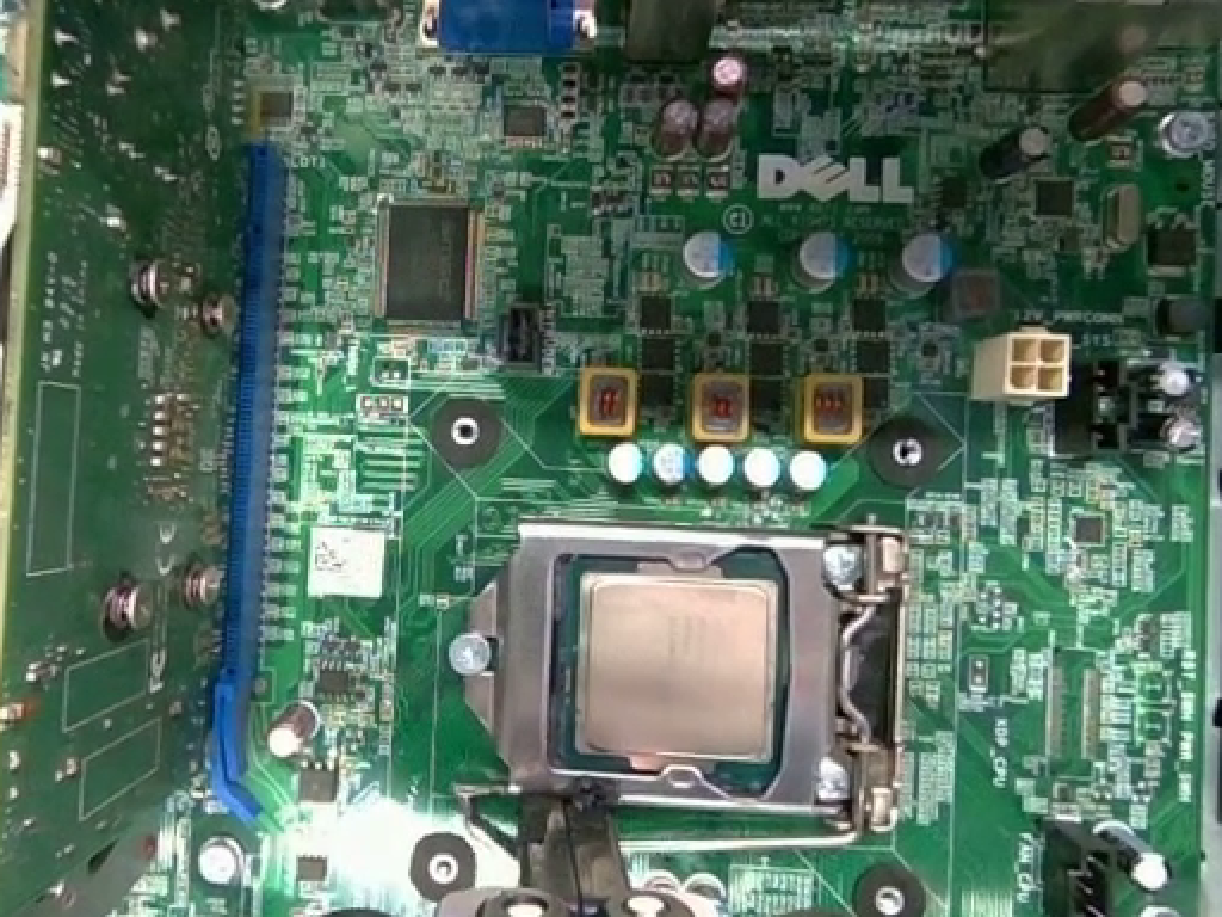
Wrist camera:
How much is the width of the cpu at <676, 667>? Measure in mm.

roughly 33 millimeters

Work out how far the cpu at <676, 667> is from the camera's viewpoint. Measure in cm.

Looks like 15.7 centimeters.

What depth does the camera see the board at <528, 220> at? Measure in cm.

It's 16.6 centimeters away.

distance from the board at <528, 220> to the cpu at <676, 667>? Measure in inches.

The distance is about 3.2 inches.

